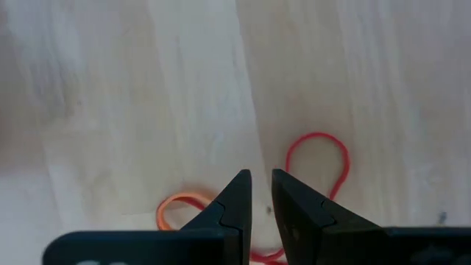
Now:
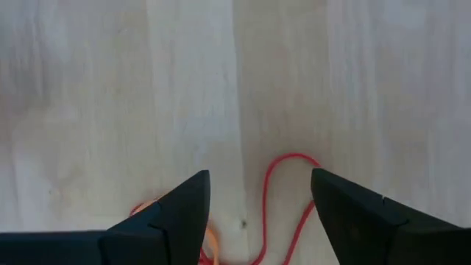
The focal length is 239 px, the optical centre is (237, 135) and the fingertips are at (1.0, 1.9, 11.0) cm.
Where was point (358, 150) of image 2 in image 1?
[382, 122]
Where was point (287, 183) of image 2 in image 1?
[309, 162]
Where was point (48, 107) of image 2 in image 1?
[71, 116]
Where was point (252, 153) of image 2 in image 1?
[269, 137]
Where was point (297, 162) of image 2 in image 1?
[318, 140]
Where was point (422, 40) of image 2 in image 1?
out of view
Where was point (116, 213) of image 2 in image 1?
[144, 209]
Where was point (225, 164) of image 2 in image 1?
[243, 152]
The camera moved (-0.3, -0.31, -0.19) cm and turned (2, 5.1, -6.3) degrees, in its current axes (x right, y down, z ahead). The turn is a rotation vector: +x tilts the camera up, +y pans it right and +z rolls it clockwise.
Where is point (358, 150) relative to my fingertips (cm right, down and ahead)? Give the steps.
Same point in image 1: (382, 122)
Lens distortion: small
Without the rotation = (382, 122) rotated by (-2, -5.1, 6.3) degrees = (354, 145)
Disparity in y = 145 − 150 = -5 px, too small to triangulate
Depth by eye ≈ 13.0 cm
Right of the camera = (x − centre x) × depth ÷ focal length = (358 − 237) × 13.0 ÷ 239 = 6.6 cm
Down from the camera = (y − centre y) × depth ÷ focal length = (150 − 135) × 13.0 ÷ 239 = 0.8 cm
From the fingertips = (right, down, depth) − fingertips = (6.6, 0.8, 13.0) − (1.0, 1.9, 11.0) = (5.6, -1.1, 2.0) cm
Would closing now pinch that exact spot? no
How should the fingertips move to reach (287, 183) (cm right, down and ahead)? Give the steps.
Same point in image 1: (309, 162)
Lens distortion: small
Without the rotation = (309, 162) rotated by (-2, -5.1, 6.3) degrees = (283, 176)
Disparity in y = 176 − 183 = -7 px, too small to triangulate
Depth by eye ≈ 13.6 cm
Right of the camera = (x − centre x) × depth ÷ focal length = (287 − 237) × 13.6 ÷ 239 = 2.8 cm
Down from the camera = (y − centre y) × depth ÷ focal length = (183 − 135) × 13.6 ÷ 239 = 2.7 cm
From the fingertips = (right, down, depth) − fingertips = (2.8, 2.7, 13.6) − (1.0, 1.9, 11.0) = (1.8, 0.8, 2.6) cm
Would closing now pinch that exact spot? no
